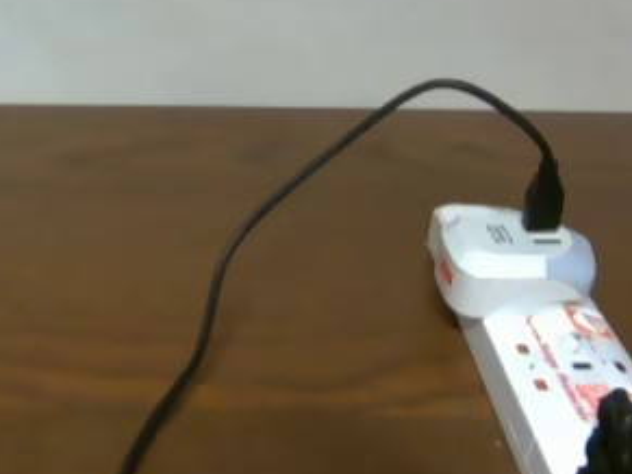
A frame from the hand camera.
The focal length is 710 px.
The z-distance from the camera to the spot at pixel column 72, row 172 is 495 millimeters.
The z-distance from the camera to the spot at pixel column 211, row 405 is 321 millimeters.
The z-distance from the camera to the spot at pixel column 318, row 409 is 324 millimeters.
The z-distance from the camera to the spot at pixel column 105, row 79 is 591 millimeters.
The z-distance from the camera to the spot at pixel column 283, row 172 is 511 millimeters.
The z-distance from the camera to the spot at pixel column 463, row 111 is 617 millimeters.
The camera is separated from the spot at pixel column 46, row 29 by 562 millimeters.
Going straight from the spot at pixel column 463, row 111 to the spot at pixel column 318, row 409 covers 368 millimeters.
